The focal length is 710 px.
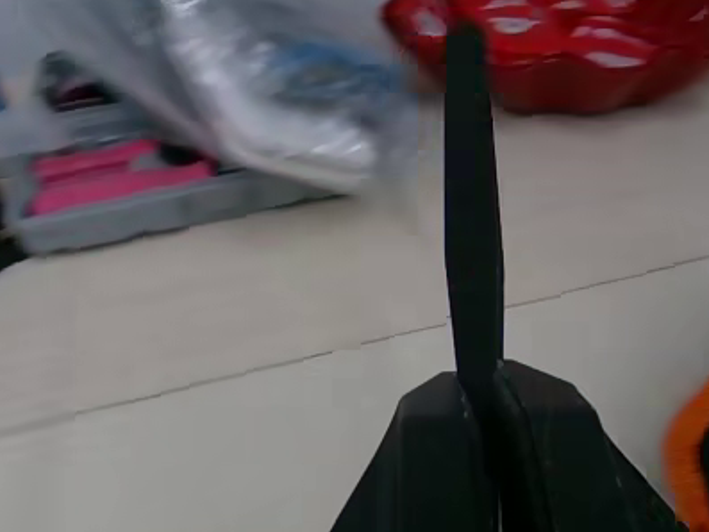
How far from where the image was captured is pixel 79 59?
1.005ft

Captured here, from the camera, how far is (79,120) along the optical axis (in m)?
0.368

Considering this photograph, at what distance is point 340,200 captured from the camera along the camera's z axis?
400 millimetres

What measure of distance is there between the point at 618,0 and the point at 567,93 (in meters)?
0.163

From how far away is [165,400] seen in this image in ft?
0.912

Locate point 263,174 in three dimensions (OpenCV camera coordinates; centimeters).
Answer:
(-4.6, -4.6, 36.8)

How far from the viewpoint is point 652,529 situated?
0.060 meters

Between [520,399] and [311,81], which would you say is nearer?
[520,399]

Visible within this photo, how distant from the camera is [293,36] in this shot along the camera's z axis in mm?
365

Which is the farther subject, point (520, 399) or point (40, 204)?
point (40, 204)

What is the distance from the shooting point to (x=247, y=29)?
35.1 cm

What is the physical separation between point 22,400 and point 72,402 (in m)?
0.023

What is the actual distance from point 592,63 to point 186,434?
11.76 inches

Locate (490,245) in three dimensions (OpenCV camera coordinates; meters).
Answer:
(0.019, -0.003, 0.098)

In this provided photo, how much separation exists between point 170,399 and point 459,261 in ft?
0.679

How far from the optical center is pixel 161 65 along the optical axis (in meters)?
0.329

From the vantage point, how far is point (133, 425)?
0.882 ft

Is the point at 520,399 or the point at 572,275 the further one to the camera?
the point at 572,275

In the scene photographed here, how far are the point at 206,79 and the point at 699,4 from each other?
350 mm

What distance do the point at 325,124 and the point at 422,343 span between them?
127 millimetres

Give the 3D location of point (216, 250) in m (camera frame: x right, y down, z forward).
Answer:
(-0.071, -0.007, 0.377)
